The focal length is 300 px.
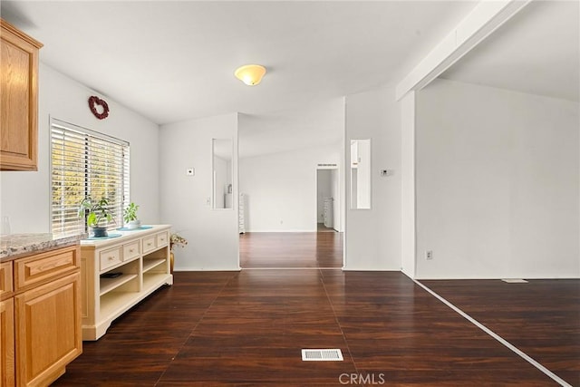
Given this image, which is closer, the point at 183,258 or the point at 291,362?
the point at 291,362

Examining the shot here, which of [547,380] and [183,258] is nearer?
[547,380]

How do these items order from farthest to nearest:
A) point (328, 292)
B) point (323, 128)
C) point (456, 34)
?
point (323, 128) > point (328, 292) > point (456, 34)

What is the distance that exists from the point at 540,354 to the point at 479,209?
2216 millimetres

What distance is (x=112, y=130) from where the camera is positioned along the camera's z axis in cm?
352

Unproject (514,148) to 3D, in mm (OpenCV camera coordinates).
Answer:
(3039, -614, 4012)

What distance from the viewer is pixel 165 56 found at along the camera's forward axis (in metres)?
2.65

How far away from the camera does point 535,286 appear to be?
3.64 metres

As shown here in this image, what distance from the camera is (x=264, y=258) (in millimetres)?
5355

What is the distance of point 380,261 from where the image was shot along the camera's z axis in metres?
4.45

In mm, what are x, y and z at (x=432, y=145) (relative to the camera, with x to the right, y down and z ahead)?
(1943, -654, 4031)

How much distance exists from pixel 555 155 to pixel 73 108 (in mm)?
5819

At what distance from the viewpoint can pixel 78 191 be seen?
2.93m

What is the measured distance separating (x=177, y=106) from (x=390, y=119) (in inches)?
121

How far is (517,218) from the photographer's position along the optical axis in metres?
3.99

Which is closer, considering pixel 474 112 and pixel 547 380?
pixel 547 380

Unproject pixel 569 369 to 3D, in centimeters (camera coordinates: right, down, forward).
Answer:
(186, 117, 196)

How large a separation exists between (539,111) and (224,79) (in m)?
4.18

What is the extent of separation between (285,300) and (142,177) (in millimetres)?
2640

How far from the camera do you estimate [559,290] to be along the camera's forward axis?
351cm

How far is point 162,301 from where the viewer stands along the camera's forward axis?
10.7 feet

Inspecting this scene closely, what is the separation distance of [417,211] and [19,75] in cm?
414

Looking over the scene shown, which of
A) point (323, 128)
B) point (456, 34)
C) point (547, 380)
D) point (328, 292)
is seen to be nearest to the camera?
point (547, 380)
